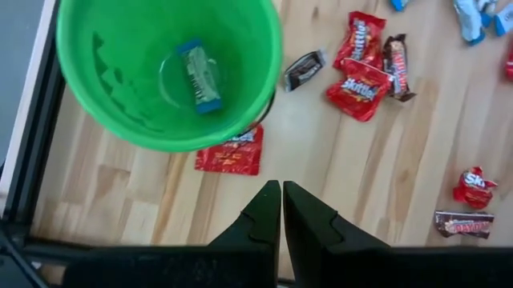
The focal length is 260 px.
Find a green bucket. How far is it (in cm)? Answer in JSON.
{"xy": [122, 35], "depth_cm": 25.0}
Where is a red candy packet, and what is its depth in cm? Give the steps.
Position in the image: (357, 93)
Opposite edges: (346, 113), (371, 65)
Apparent size = sqrt((371 - 346)^2 + (113 - 65)^2) = 54 px
Actual size ≈ 7.1 cm
Depth = focal length * actual size / apparent size = 260 * 7.1 / 54 = 34.2 cm
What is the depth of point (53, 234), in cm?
31.6
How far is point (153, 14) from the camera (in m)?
0.267
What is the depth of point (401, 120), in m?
0.378
